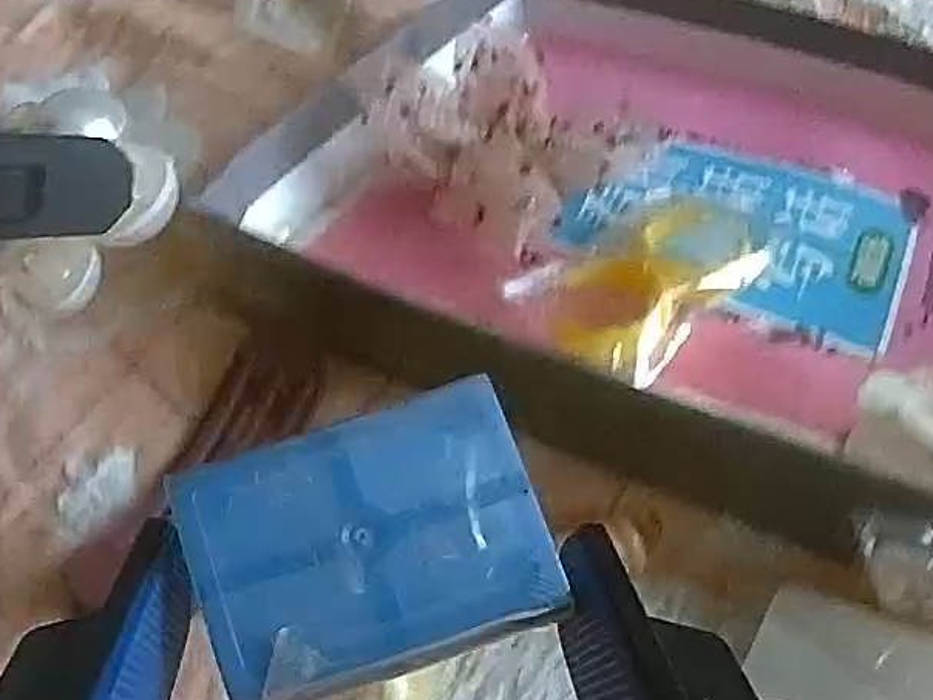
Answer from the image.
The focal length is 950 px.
**What's the actual width across the small blue box @ (368, 549)? Answer in centimetres. A rough figure will do. Don't use digits.**
four centimetres

